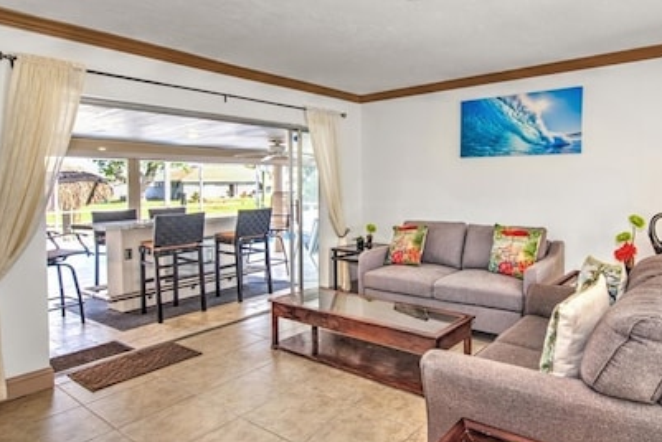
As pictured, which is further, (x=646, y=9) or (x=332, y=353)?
(x=332, y=353)

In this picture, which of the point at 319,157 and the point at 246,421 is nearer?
the point at 246,421

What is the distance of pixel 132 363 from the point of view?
3.67m

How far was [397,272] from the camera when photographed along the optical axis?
4349mm

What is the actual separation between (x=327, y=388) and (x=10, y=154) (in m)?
2.57

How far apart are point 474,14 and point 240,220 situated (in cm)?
348

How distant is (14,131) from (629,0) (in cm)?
410

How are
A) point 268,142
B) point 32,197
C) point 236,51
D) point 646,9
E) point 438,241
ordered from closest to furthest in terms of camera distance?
point 646,9 < point 32,197 < point 236,51 < point 438,241 < point 268,142

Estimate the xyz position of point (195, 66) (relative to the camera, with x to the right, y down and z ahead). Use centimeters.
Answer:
(-121, -142, 413)

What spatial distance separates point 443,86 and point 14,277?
4.25 metres

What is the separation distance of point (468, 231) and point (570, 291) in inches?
66.4

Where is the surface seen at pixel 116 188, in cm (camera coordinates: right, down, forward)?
(-452, -74, 1011)

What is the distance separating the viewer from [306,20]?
311 centimetres

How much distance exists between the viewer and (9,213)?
3136 mm

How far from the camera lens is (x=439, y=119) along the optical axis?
5.04m

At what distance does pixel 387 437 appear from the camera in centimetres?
244

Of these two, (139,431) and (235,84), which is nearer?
(139,431)

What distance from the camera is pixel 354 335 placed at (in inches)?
127

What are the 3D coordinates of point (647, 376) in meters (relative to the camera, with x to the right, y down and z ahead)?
(1.04, 0.51, 1.36)

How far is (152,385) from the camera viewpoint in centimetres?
328

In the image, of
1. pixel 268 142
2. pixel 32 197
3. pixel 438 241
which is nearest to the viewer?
pixel 32 197

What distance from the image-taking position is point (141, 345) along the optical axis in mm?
4060

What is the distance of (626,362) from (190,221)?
4364 mm
